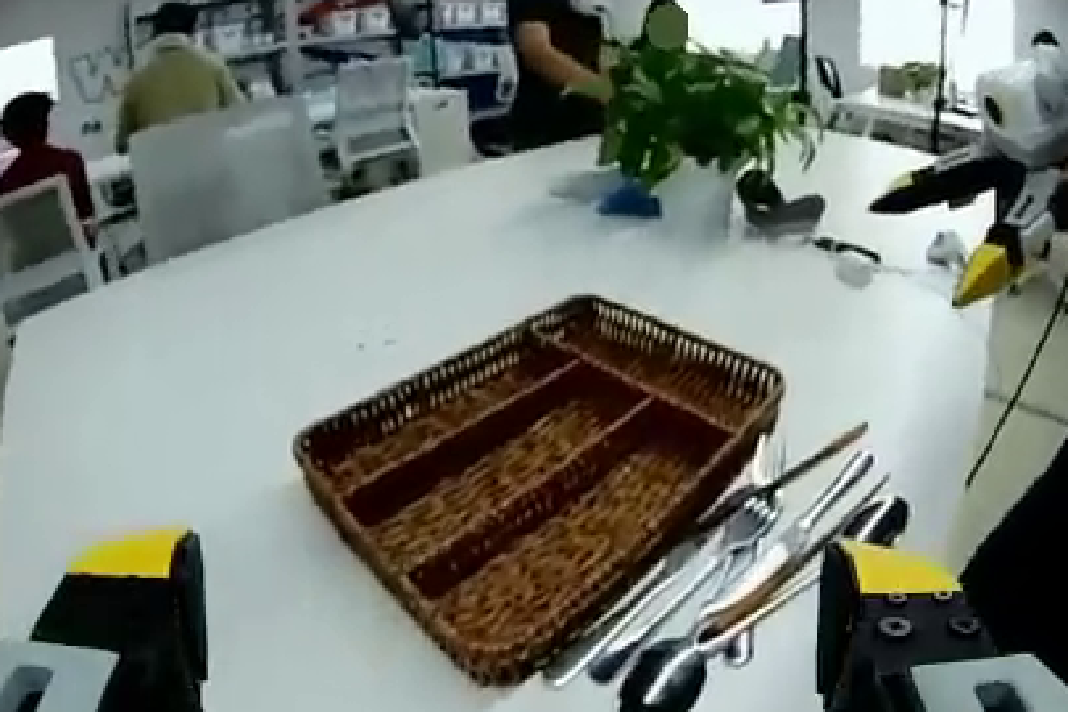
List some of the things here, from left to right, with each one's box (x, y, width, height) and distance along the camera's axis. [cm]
1. white office chair: [129, 95, 201, 169], 111.8 cm
2. brown wicker tray: [295, 295, 488, 388], 41.7 cm
3. white office chair: [332, 55, 85, 124], 285.8 cm
4. white office chair: [411, 87, 66, 90], 319.2 cm
5. green potted plant: [601, 0, 219, 235], 80.2 cm
6. table knife: [699, 451, 176, 190], 33.2 cm
7. metal fork: [720, 438, 68, 229], 41.6 cm
8. green potted plant: [899, 61, 40, 39], 300.4 cm

